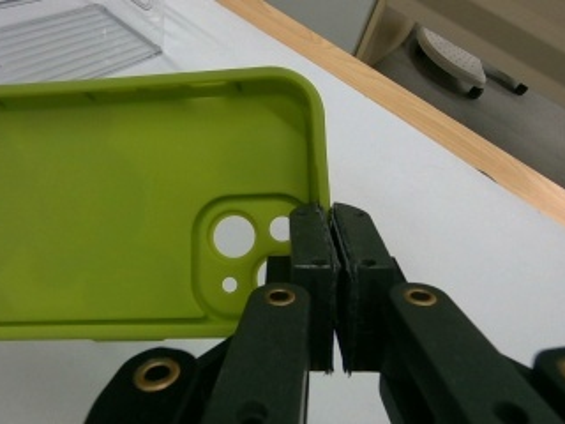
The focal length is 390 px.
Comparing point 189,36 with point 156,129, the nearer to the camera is point 156,129.
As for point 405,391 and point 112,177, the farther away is point 112,177.
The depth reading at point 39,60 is 0.311 meters.
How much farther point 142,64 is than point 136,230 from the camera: 0.241 meters.
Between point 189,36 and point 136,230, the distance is 0.343 meters.
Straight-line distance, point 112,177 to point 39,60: 0.279 meters.
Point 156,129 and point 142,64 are 0.277 meters apart.
